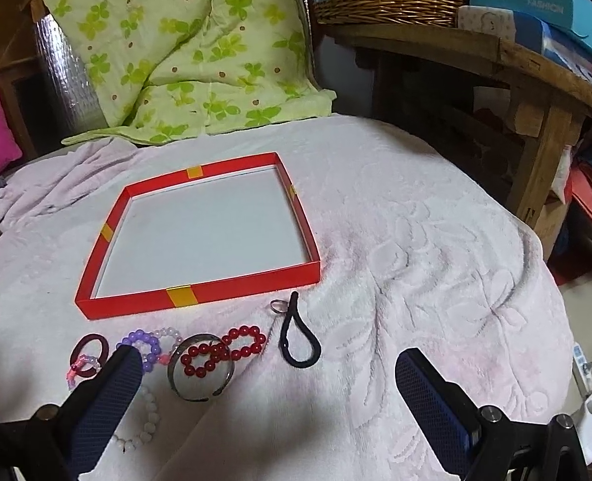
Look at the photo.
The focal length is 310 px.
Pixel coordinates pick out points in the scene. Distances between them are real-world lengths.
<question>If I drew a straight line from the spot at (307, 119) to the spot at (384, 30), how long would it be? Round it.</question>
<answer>0.30 meters.</answer>
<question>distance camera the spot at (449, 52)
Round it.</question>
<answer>0.39 meters.</answer>
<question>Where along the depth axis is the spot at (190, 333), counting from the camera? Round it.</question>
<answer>0.26 meters.</answer>
